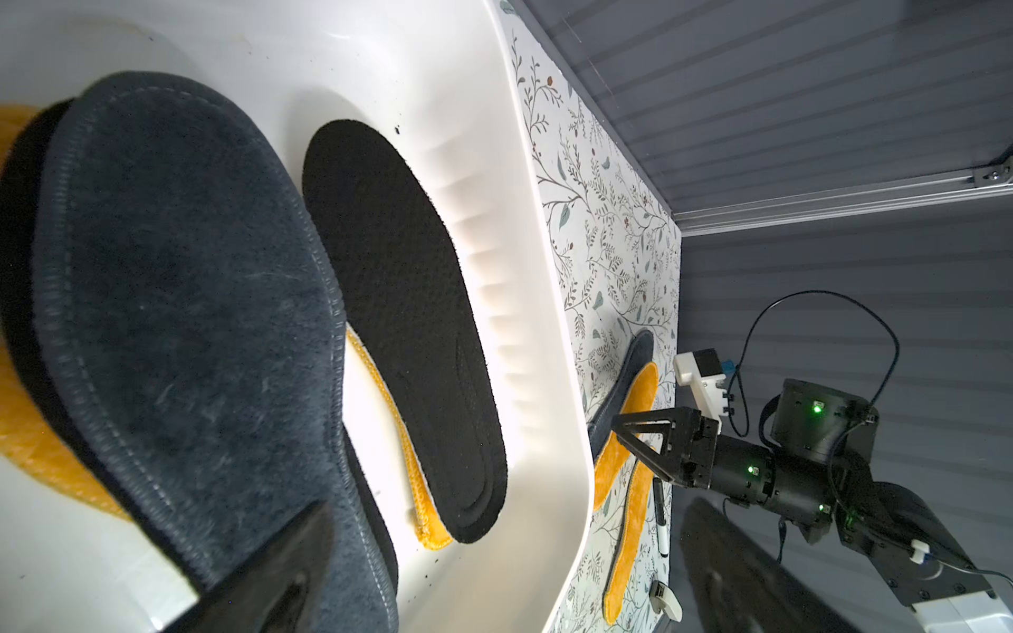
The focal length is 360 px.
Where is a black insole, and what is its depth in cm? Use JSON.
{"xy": [381, 229], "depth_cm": 18.2}
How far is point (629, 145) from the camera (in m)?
0.56
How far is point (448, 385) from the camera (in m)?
0.21
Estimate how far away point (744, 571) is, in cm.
7.1
